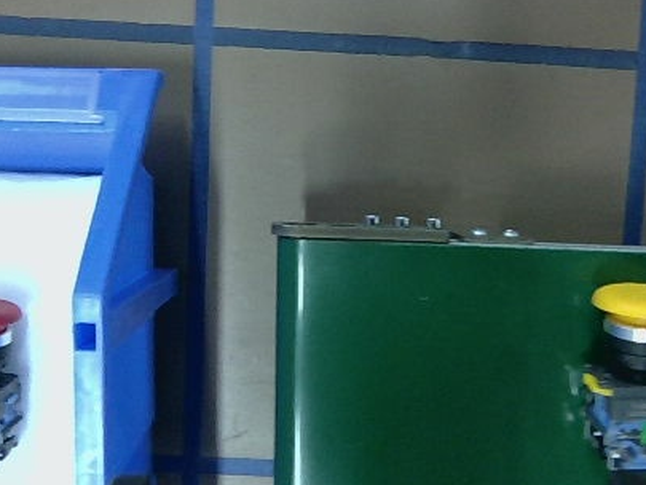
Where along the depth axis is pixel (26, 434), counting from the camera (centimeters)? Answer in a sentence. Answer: It's about 38.7 cm away.
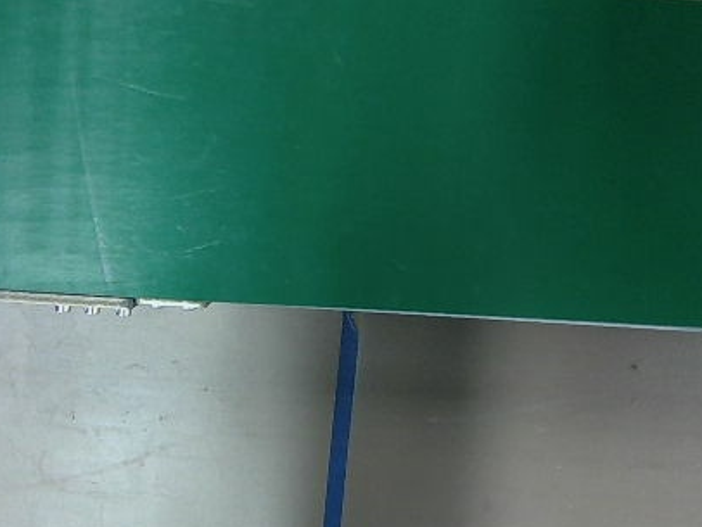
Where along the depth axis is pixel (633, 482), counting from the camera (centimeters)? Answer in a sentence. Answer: It's about 46.5 cm away.
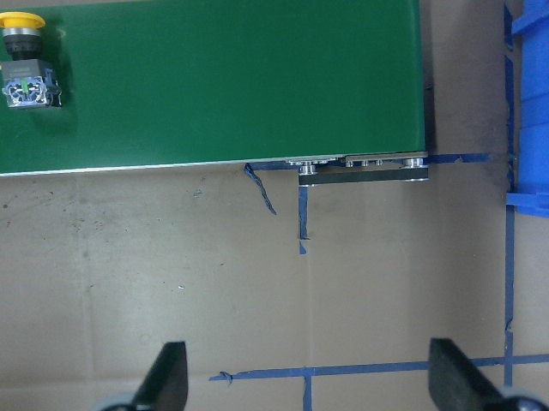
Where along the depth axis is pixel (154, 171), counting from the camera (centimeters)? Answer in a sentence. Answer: It's about 44.3 cm away.
